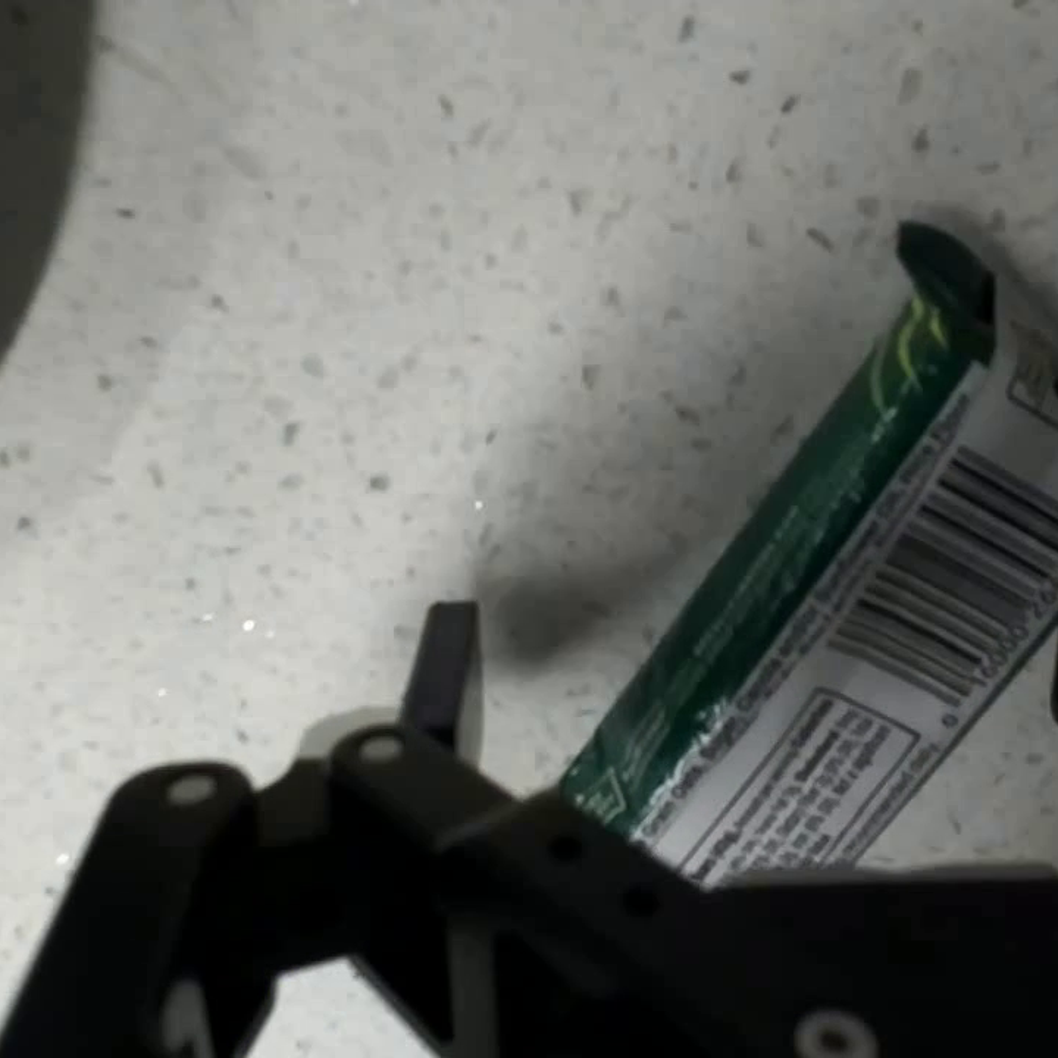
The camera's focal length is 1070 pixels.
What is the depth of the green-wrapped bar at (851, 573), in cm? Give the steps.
Real size ≈ 4.3 cm
Opposite edges: (752, 513), (1016, 675)
Apparent size = sqrt((1016 - 752)^2 + (675 - 513)^2) = 310 px
Distance from the camera = focal length * real size / apparent size = 1070 * 4.3 / 310 = 14.8 cm
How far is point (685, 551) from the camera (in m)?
0.164
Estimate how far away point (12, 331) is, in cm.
14.1
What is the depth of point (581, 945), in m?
0.080
